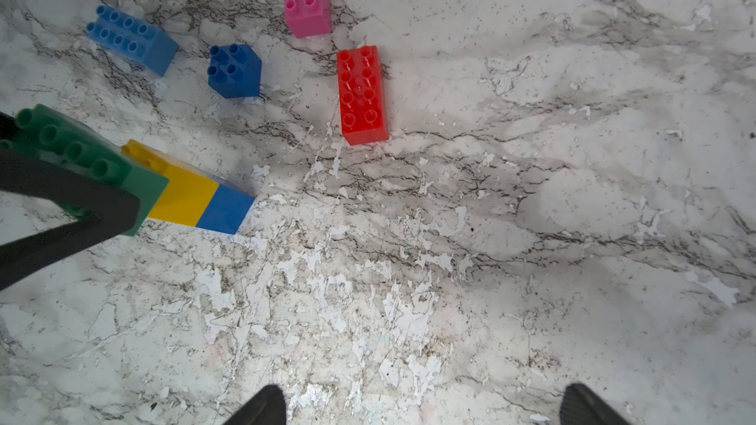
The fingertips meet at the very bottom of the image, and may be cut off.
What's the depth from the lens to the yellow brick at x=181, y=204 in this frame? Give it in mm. 191
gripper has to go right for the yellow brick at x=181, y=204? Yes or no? no
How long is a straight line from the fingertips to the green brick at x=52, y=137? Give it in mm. 182
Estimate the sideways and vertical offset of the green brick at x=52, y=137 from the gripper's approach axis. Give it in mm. left by 156, up by 61
